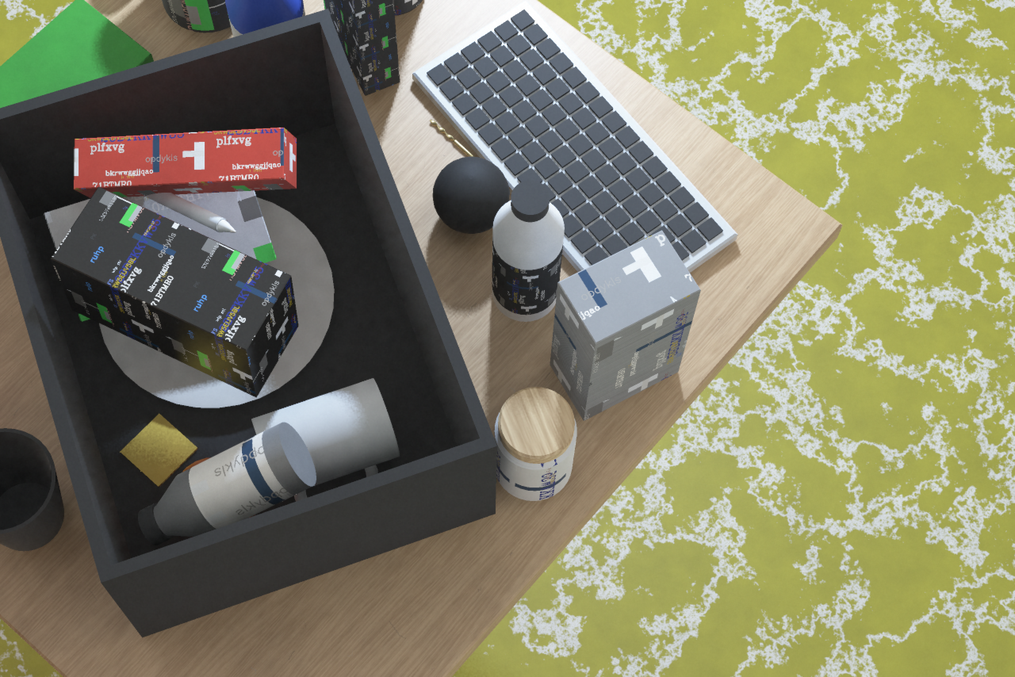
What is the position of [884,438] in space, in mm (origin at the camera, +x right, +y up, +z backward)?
(493, -131, -2359)

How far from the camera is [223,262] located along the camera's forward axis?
4.469ft

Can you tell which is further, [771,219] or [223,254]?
[771,219]

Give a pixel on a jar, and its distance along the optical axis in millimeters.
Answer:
[534,443], 1394 millimeters

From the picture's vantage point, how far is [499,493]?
1490mm

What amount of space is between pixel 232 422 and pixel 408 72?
1.205 feet

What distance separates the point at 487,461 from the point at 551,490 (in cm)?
12.9

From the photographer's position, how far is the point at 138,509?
147.8 centimetres

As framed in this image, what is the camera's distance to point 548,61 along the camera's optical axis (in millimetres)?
1633

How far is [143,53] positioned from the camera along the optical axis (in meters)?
1.623

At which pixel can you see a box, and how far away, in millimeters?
(186,162), 1414 millimeters

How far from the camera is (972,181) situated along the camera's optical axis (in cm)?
250.7

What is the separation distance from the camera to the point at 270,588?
1.445m

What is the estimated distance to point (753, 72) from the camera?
2.569m

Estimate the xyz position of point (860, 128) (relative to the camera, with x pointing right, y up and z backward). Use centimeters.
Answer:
(49.6, 29.5, -253.6)

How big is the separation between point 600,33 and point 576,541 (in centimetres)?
75.6

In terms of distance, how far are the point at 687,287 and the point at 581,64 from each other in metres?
0.338

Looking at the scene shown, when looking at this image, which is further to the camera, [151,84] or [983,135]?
[983,135]

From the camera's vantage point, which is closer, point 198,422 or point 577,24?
point 198,422
